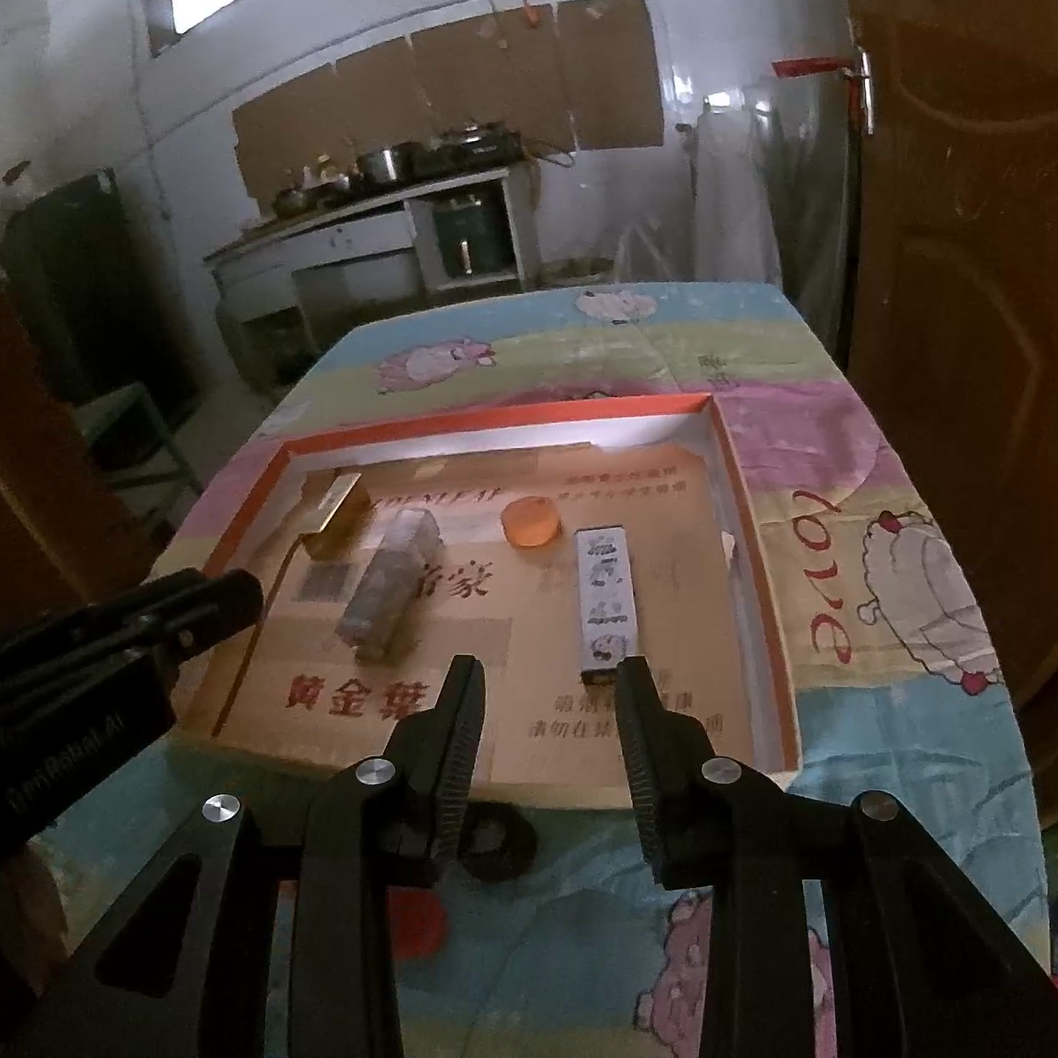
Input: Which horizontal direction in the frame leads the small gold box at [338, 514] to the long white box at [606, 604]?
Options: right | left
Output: right
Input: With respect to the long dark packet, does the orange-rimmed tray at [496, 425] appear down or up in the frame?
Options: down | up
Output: up
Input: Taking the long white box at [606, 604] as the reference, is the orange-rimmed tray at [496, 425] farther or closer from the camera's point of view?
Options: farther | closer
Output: farther
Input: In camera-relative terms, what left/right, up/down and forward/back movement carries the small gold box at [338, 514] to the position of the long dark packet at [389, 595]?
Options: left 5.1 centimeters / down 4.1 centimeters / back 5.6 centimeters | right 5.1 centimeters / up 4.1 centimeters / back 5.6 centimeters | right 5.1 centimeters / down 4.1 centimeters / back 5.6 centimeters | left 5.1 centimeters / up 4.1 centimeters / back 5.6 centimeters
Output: right 5.1 centimeters / down 4.1 centimeters / back 5.6 centimeters
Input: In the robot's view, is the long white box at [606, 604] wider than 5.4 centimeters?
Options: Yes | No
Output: No
